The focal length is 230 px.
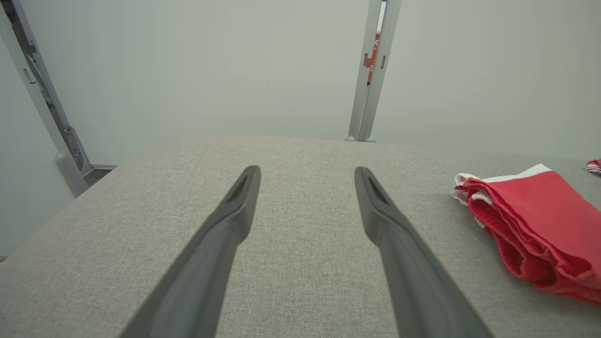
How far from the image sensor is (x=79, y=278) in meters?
0.199

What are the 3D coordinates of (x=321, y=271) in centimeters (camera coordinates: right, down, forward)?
(2.0, 10.3, 21.1)

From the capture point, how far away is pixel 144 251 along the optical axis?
224 mm

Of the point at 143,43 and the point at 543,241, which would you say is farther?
the point at 143,43

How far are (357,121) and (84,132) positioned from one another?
97.2 cm

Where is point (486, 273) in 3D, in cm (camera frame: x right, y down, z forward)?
(18.0, 11.0, 21.2)

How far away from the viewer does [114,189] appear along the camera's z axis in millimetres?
315

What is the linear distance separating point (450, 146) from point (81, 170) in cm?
134.5

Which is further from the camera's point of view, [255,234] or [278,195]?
[278,195]

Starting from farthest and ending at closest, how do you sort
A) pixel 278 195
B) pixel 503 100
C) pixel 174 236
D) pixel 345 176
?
pixel 503 100 > pixel 345 176 > pixel 278 195 > pixel 174 236

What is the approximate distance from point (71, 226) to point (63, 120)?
807mm

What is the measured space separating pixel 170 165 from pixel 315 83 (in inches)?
19.15

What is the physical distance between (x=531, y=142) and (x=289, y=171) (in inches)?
36.75

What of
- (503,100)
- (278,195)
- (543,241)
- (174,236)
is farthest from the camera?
(503,100)

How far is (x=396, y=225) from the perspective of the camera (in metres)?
0.075

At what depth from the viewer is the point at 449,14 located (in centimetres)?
59.5

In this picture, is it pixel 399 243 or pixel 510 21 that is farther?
pixel 510 21

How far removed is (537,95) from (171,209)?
103.2cm

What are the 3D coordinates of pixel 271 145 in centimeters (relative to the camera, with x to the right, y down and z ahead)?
(-5.2, -2.8, 42.6)

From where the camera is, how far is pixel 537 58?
637 mm

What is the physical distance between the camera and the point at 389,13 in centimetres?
60.4

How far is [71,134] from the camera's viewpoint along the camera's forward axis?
0.802 m

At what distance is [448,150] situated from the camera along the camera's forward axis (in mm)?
440
